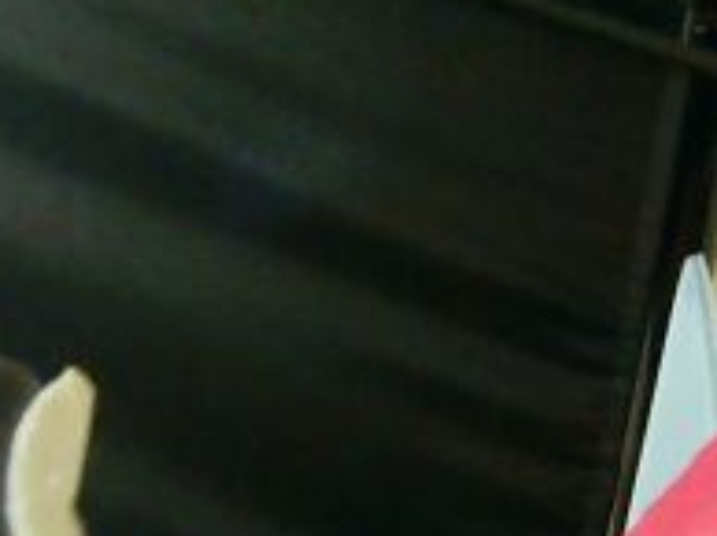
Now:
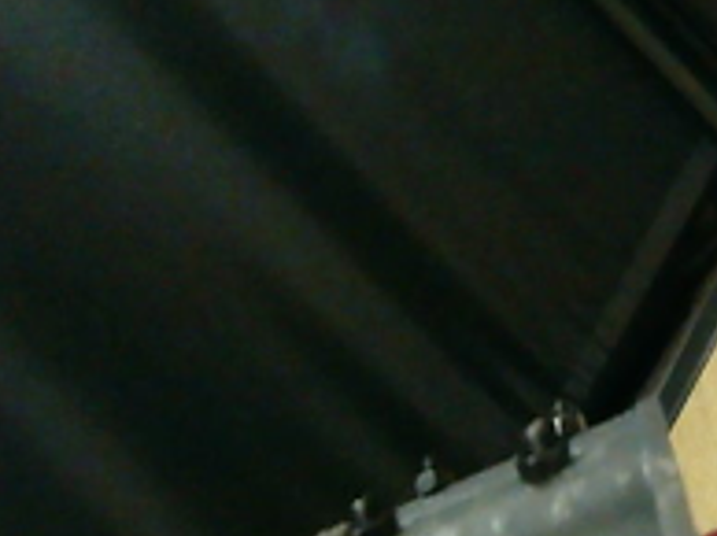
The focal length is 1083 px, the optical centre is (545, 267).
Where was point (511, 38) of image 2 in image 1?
[472, 26]
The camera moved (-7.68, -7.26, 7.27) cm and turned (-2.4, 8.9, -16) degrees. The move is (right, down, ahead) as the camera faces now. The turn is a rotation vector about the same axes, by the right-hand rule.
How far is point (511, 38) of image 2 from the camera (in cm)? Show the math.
In image 1: (472, 26)
Lens distortion: small
With the camera's turn undone = (472, 26) rotated by (2.4, -8.9, 16) degrees = (379, -61)
Disparity in x = 379 - 511 = -132 px
Pixels from centre = 379 - 545 = -166 px
Depth = (focal length × move right - pixels from centre × move ahead) / disparity = (1083 × (-7.68) - (-166) × 7.27) / (-132) = (-8317.44 - (-1206.82)) / (-132) = -7110.62 / (-132) = 53.9 cm
